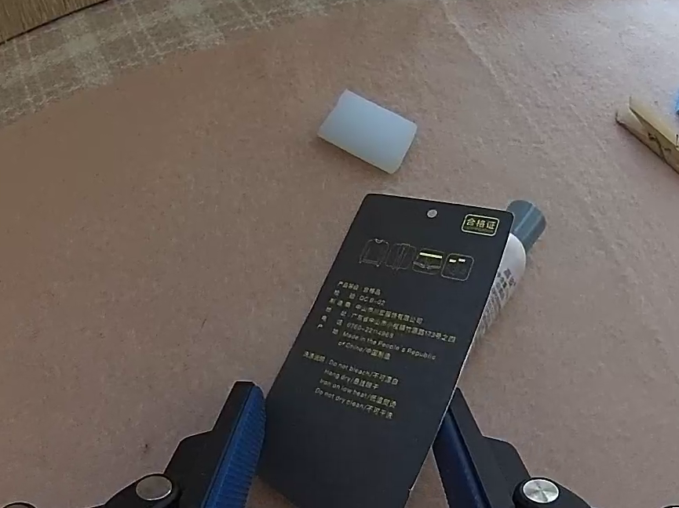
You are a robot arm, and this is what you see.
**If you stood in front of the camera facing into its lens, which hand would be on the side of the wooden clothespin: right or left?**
left

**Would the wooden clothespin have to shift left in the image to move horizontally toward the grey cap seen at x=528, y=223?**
yes

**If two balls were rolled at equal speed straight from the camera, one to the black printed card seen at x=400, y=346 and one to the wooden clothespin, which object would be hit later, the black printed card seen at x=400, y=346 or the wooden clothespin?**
the wooden clothespin

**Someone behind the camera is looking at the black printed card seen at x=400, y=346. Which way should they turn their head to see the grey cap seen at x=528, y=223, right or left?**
right

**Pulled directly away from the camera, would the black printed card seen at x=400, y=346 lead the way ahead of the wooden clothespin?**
no

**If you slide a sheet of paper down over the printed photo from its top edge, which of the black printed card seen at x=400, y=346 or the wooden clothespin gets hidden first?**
the wooden clothespin

